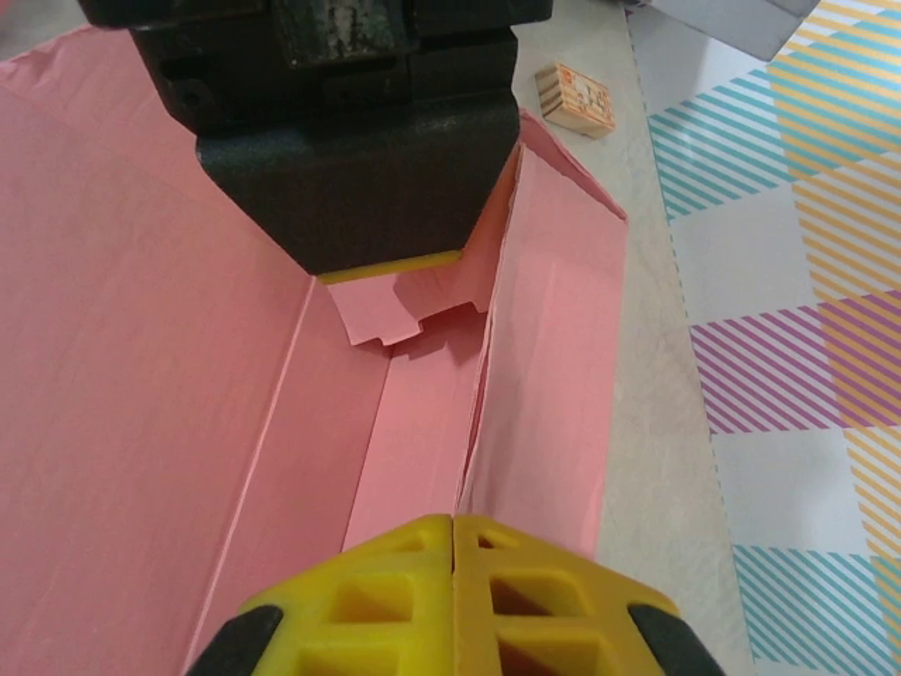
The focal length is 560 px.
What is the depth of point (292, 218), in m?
0.107
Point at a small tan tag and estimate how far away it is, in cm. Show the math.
Position in the image: (576, 99)
Edges: (562, 127), (586, 76)
Size in pixels = sqrt((586 - 562)^2 + (127 - 76)^2) = 56 px
Physical size: about 3.5 cm
Depth = focal length * physical size / size in pixels = 560 * 3.5 / 56 = 35.0 cm
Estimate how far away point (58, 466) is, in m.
0.134
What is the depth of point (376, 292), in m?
0.175
